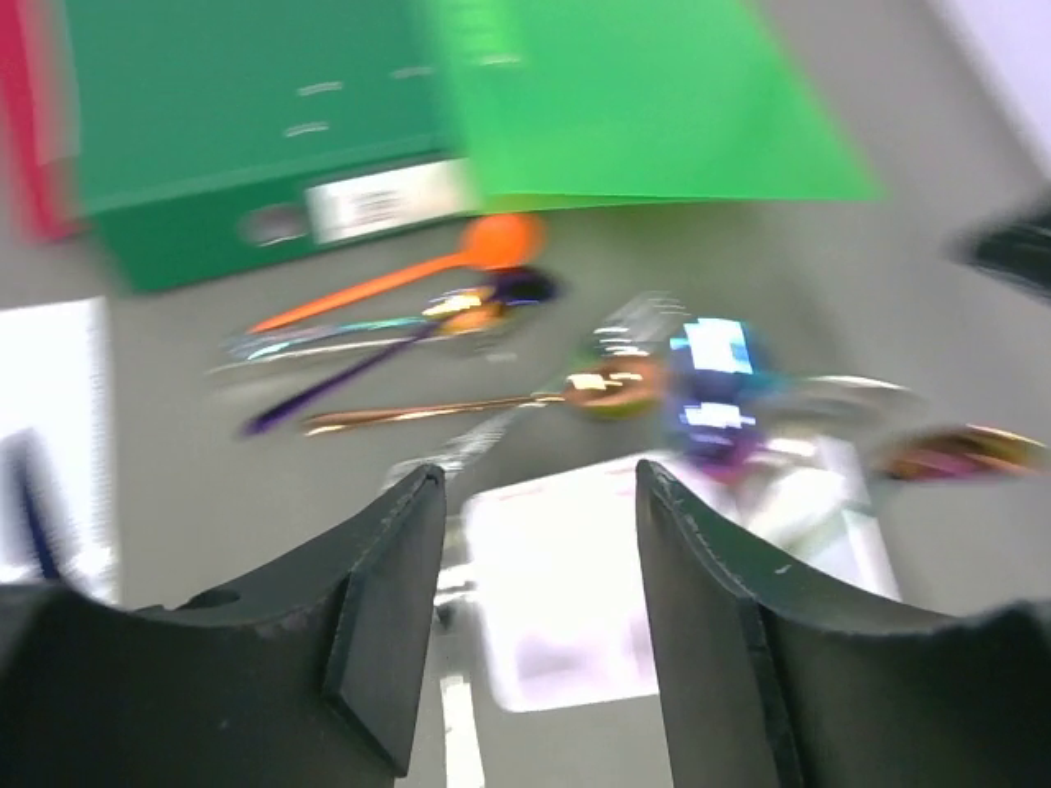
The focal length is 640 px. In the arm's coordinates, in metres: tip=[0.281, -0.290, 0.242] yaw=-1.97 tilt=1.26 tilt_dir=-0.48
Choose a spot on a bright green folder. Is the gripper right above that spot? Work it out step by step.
Bright green folder: pixel (588, 102)
Where the gripper would land: (452, 575)
Error right in the image ≈ 0.058 m
Error up in the image ≈ 0.254 m
Image right, in the arm's axes = (cos(yaw), sin(yaw)) = (cos(-1.97), sin(-1.97)) = (-0.389, -0.921)
Image up, in the arm's axes = (-sin(yaw), cos(yaw)) = (0.921, -0.389)
Move = error right · image right + error up · image up = 0.058 · (-0.389, -0.921) + 0.254 · (0.921, -0.389) = (0.211, -0.152) m
Target = tip + move = (0.281, -0.290) + (0.211, -0.152) = (0.492, -0.442) m
Length of the move = √(0.211² + (-0.152)²) = 0.260 m
Lined up (within 0.02 m)? 0.260 ≥ 0.02, so no
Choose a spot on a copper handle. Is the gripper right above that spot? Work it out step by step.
Copper handle: pixel (345, 419)
Where the gripper would land: (452, 575)
Error right in the image ≈ -0.065 m
Error up in the image ≈ 0.084 m
Image right, in the arm's axes = (cos(yaw), sin(yaw)) = (cos(-1.97), sin(-1.97)) = (-0.389, -0.921)
Image up, in the arm's axes = (-sin(yaw), cos(yaw)) = (0.921, -0.389)
Move = error right · image right + error up · image up = -0.065 · (-0.389, -0.921) + 0.084 · (0.921, -0.389) = (0.103, 0.027) m
Target = tip + move = (0.281, -0.290) + (0.103, 0.027) = (0.384, -0.263) m
Length of the move = √(0.103² + 0.027²) = 0.106 m
Lined up (within 0.02 m)? 0.106 ≥ 0.02, so no
